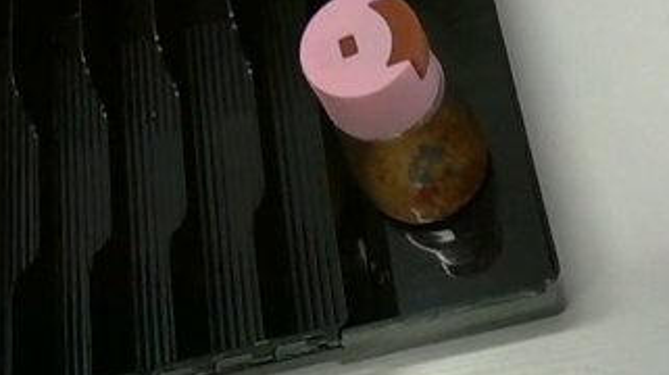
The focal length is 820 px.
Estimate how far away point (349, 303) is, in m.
0.37
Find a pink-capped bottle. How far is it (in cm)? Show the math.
Location: (415, 146)
Edges: (343, 133), (445, 81)
Apparent size = √((445 - 343)² + (133 - 81)²) = 114 px
Real size ≈ 4.5 cm
Distance = focal length × real size / apparent size = 820 × 4.5 / 114 = 32.4 cm
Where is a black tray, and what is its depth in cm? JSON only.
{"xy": [69, 194], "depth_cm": 43.7}
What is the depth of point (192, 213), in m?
0.41
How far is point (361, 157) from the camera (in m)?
0.35
